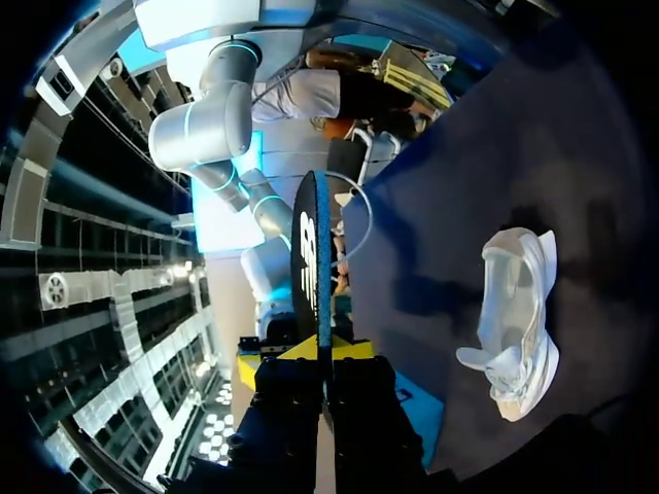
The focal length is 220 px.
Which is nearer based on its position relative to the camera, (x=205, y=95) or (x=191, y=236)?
(x=205, y=95)

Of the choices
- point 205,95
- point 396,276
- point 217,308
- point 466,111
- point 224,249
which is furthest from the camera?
point 217,308

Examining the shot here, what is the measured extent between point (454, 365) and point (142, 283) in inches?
236.27

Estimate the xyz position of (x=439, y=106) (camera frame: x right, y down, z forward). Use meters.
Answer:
(0.774, -1.012, 1.116)

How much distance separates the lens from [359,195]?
0.83 m

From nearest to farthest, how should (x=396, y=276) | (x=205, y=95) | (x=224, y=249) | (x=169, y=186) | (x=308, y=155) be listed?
(x=205, y=95), (x=396, y=276), (x=224, y=249), (x=308, y=155), (x=169, y=186)

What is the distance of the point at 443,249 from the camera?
0.41 meters

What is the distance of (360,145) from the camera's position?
1362mm

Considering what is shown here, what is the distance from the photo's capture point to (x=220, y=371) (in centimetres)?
637.7

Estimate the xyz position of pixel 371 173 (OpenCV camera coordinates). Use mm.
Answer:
(316, -572, 1491)

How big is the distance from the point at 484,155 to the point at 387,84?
1.20m

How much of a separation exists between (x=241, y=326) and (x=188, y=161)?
7.515ft

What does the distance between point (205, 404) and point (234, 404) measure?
5.57 m

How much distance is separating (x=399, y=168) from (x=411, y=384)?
0.61 meters

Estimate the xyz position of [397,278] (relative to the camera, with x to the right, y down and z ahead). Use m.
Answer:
(0.204, 0.076, 0.606)

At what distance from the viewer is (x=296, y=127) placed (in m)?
1.82

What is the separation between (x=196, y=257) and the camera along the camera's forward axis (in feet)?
20.63

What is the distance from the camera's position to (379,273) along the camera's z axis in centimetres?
71.8

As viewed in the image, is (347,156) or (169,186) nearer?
(347,156)

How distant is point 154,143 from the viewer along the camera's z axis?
23.9 cm

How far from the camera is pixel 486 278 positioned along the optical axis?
221mm

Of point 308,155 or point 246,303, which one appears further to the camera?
point 246,303

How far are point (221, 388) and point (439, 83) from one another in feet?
29.10
